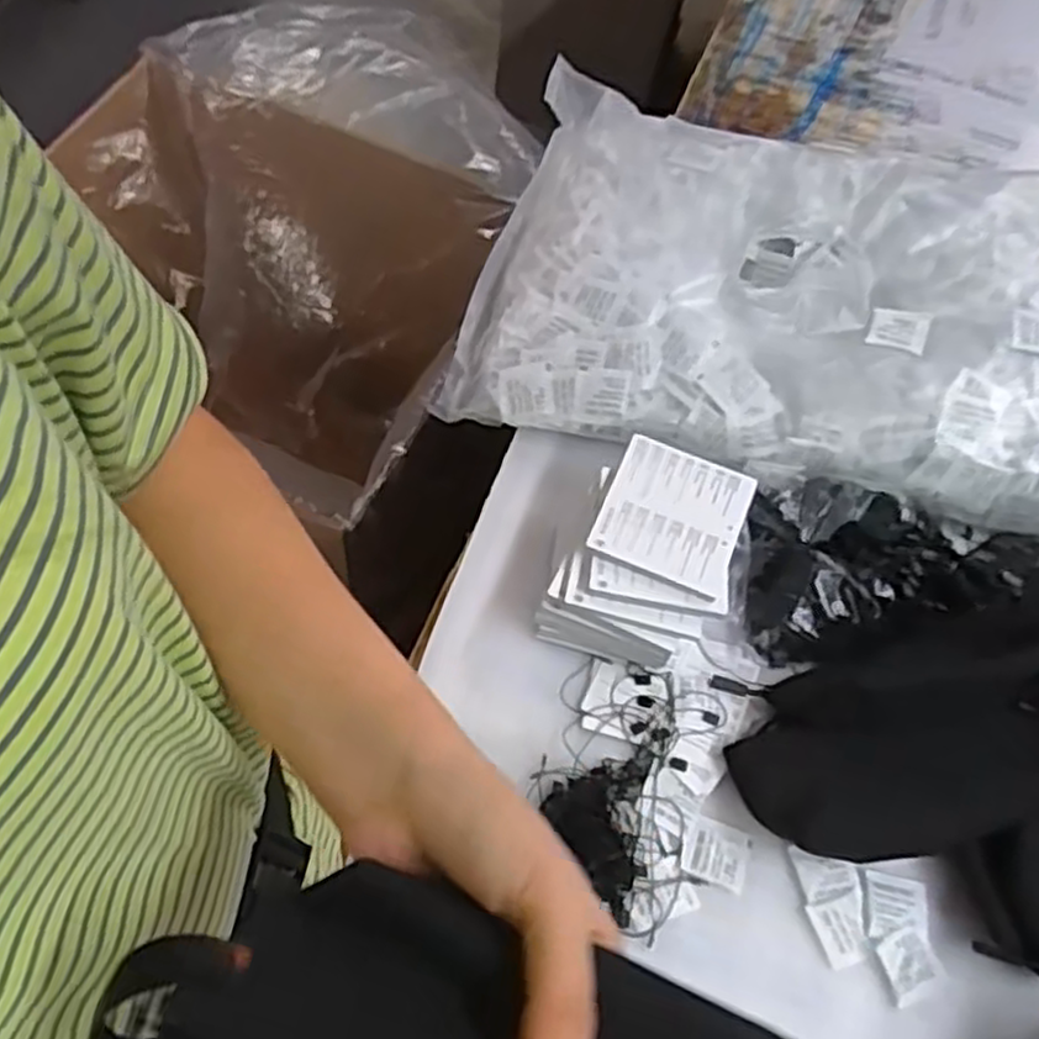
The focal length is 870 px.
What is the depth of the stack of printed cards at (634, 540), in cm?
60.2
